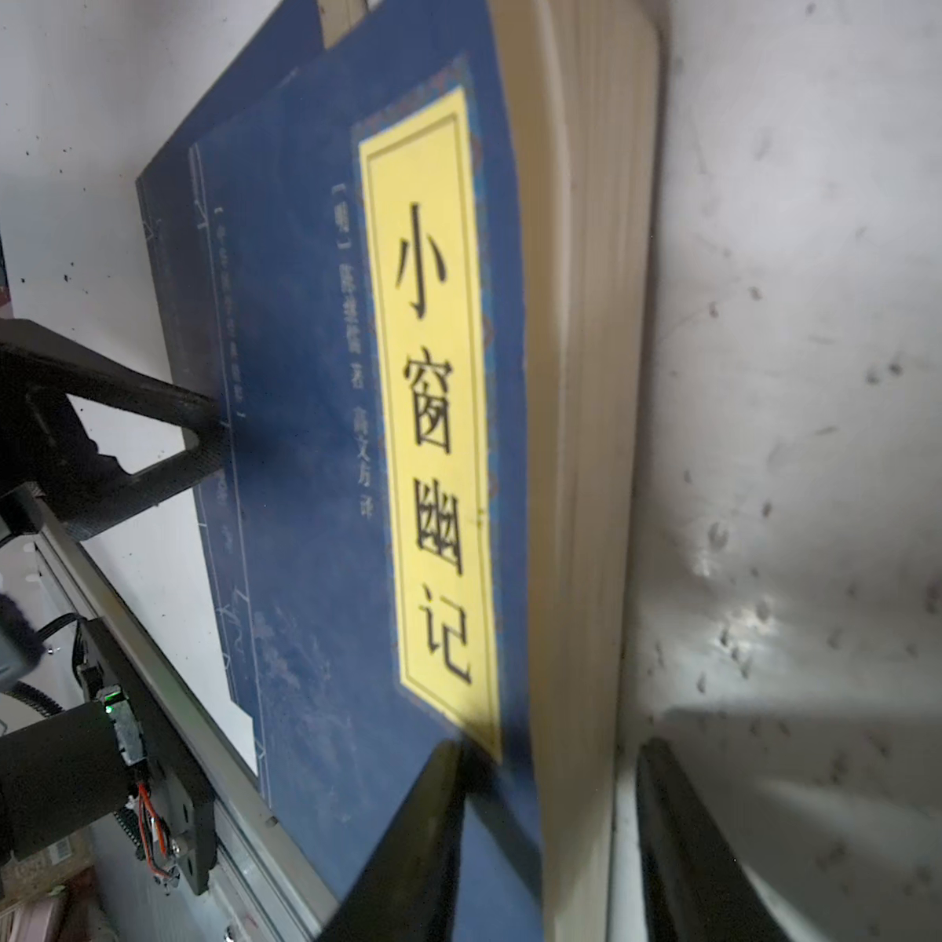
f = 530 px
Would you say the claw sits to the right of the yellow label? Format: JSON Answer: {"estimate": true}
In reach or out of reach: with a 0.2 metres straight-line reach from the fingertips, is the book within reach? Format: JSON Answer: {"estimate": true}
